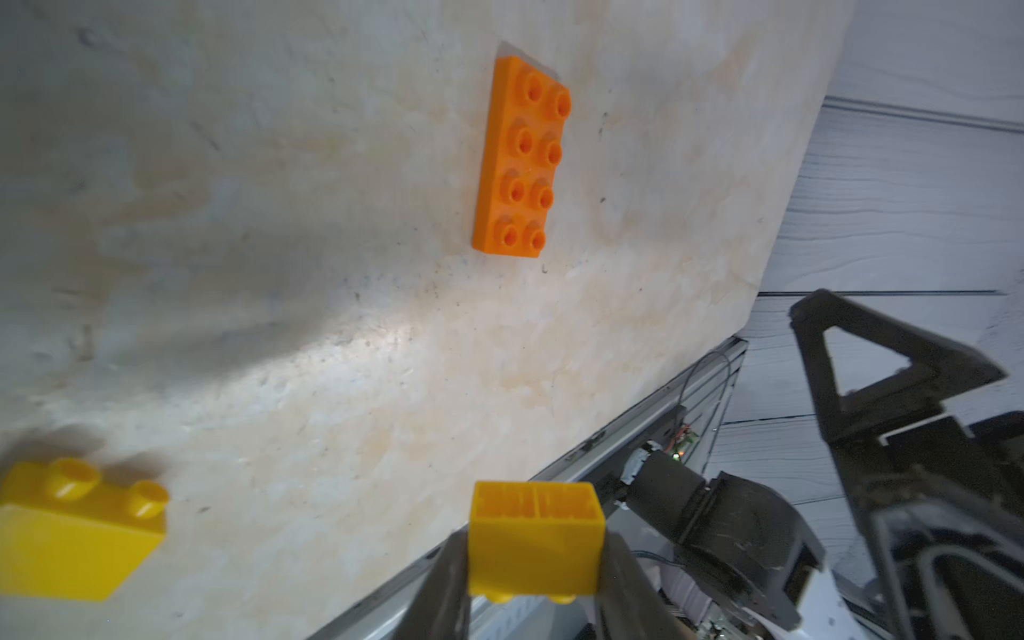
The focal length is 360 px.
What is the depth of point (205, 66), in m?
0.081
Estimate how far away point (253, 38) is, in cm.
8.4
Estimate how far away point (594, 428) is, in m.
0.292
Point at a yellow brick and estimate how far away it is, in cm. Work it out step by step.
Location: (535, 523)
Edges: (468, 541), (603, 543)
Size in pixels = √((603 - 468)² + (543 - 541)²) = 135 px
Real size ≈ 3.1 cm
Depth = focal length × real size / size in pixels = 360 × 3.1 / 135 = 8.3 cm
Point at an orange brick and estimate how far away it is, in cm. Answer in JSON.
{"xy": [531, 103], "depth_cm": 12.6}
